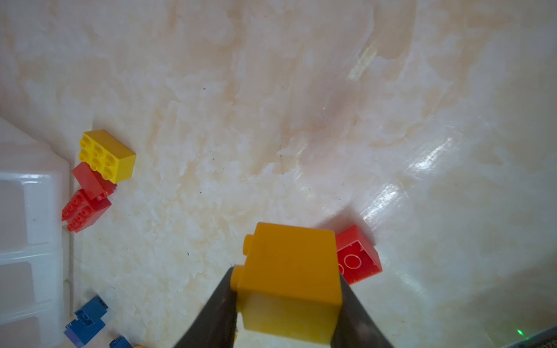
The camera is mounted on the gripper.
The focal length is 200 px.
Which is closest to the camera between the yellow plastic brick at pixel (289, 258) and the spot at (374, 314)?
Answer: the yellow plastic brick at pixel (289, 258)
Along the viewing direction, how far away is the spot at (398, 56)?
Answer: 0.129 m
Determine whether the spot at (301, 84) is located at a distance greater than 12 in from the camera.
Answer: nope
